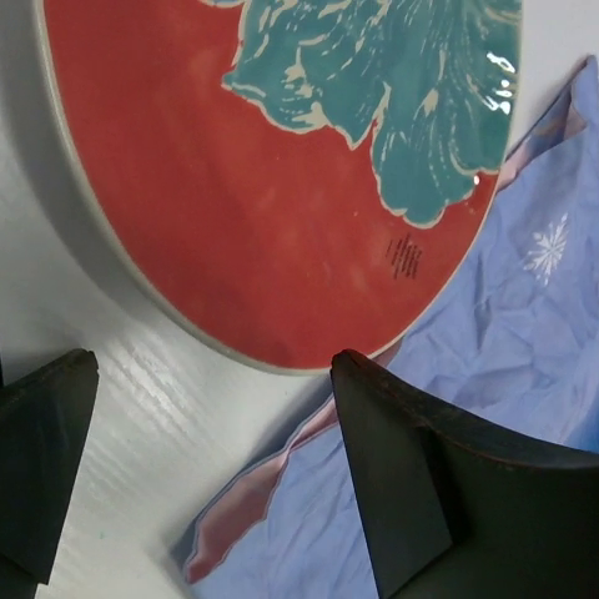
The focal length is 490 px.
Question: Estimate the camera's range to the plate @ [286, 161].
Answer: 0.169 meters

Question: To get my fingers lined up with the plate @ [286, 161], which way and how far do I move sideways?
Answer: 0.025 meters right

